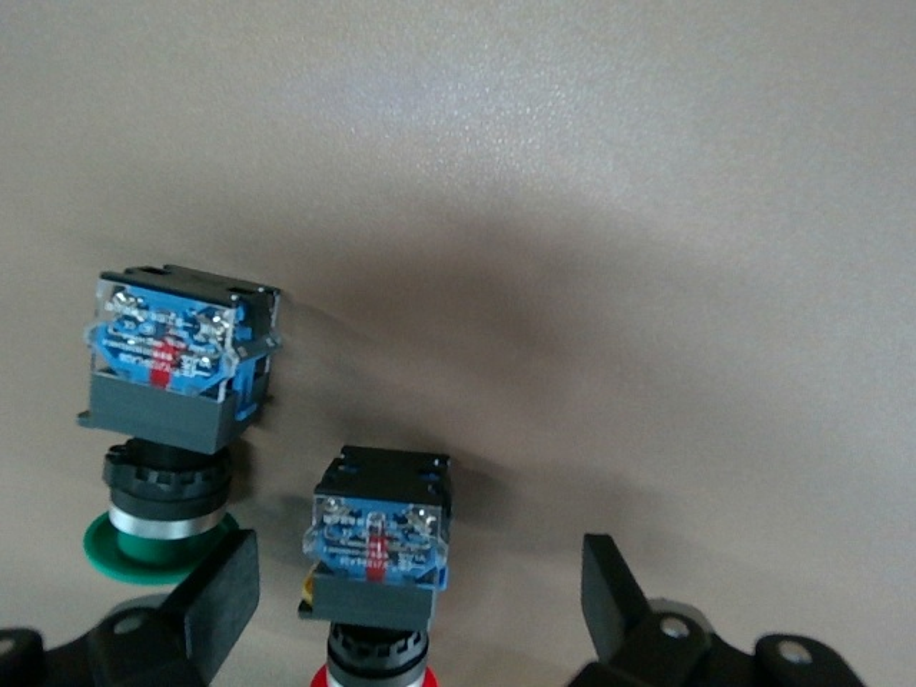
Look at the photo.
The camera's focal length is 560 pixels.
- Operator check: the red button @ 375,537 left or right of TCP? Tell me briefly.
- I'm going with left.
